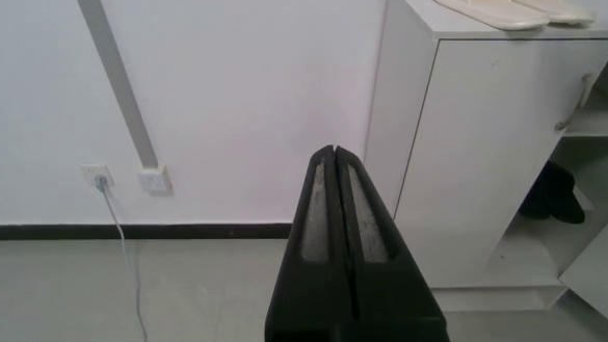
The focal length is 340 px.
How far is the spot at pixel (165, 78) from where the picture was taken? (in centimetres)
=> It's 67.7 cm away.
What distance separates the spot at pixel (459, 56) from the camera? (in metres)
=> Its depth is about 0.403 m.
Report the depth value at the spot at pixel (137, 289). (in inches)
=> It's about 34.5 in away.
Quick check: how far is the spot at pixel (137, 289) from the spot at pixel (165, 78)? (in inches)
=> They're about 21.9 in apart.
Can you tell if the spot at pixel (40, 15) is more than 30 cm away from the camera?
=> Yep
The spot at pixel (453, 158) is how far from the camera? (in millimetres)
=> Maybe 508 mm.
